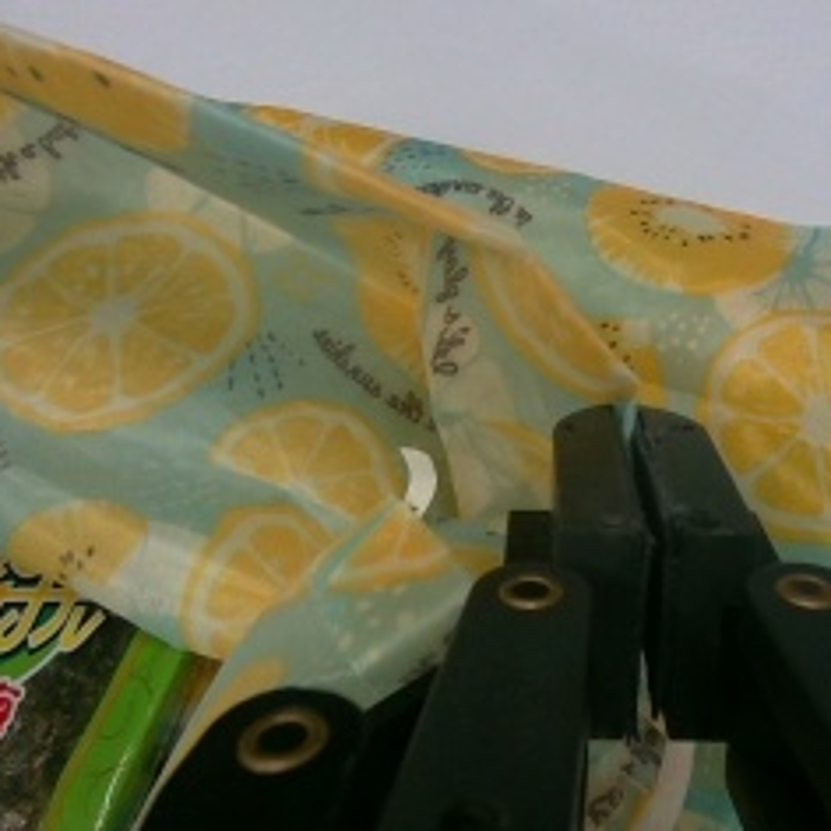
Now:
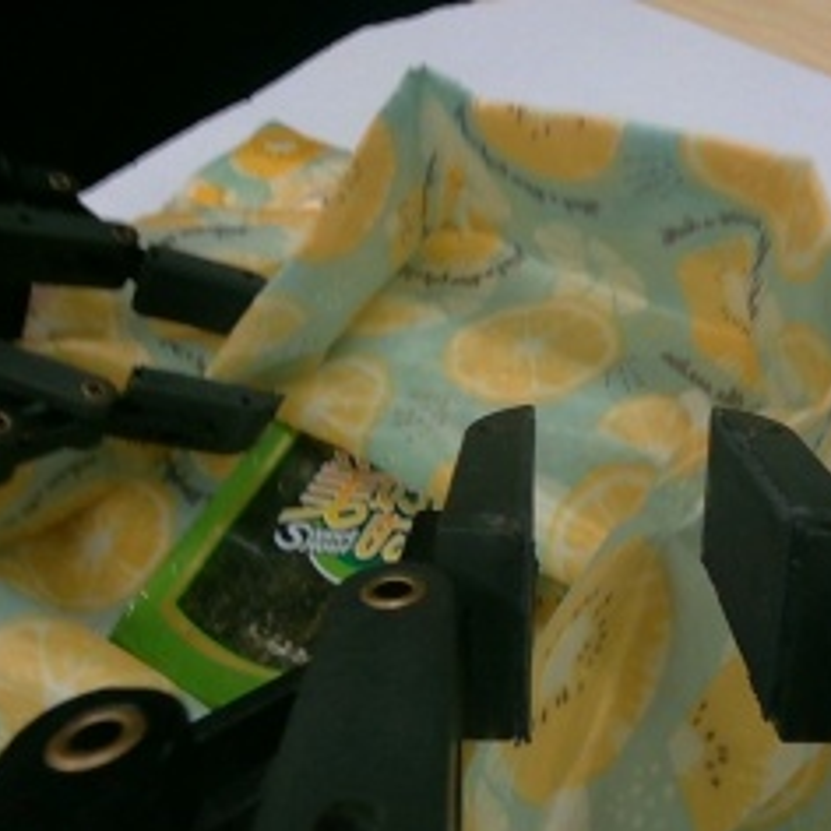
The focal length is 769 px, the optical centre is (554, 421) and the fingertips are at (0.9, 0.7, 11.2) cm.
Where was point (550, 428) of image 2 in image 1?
[153, 460]
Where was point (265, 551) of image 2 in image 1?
out of view
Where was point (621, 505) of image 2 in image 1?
[282, 550]
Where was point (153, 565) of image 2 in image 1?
out of view
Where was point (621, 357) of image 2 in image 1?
[253, 335]
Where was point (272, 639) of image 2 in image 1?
out of view
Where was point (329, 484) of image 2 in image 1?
out of view
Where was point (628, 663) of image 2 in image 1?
out of view
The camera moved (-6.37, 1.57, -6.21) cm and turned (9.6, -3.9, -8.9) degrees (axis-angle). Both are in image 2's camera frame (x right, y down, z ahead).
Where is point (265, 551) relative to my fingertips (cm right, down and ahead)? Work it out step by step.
In image 1: out of view, so can't triangulate
Depth by eye ≈ 22.0 cm
Right of the camera = (x - centre x) · depth / focal length = (265 - 554) · 22.0 / 769 = -8.3 cm
Down from the camera = (y - centre y) · depth / focal length = (551 - 421) · 22.0 / 769 = 3.7 cm
From the fingertips = (right, down, depth) - fingertips = (-8.3, 3.7, 22.0) - (0.9, 0.7, 11.2) = (-9.2, 3.0, 10.8) cm
Between the fingers? no
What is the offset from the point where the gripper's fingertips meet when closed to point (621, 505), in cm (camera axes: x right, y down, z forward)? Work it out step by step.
In image 1: (282, 550)
Lens distortion: small
With the camera's turn undone = (282, 550) rotated by (-9.6, 3.9, 8.9) degrees = (303, 641)
Parallax in x = 303 - 621 = -318 px
Pixels from centre = 303 - 554 = -251 px
Depth = (focal length · move right - pixels from centre · move ahead) / parallax = (769 · (-6.37) - (-251) · (-6.21)) / (-318) = (-4898.53 - 1558.71) / (-318) = -6457.24 / (-318) = 20.3 cm
Right of the camera = (x - centre x) · depth / focal length = (621 - 554) · 20.3 / 769 = 1.8 cm
Down from the camera = (y - centre y) · depth / focal length = (505 - 421) · 20.3 / 769 = 2.2 cm
From the fingertips = (right, down, depth) - fingertips = (1.8, 2.2, 20.3) - (0.9, 0.7, 11.2) = (0.9, 1.5, 9.1) cm
Between the fingers? no
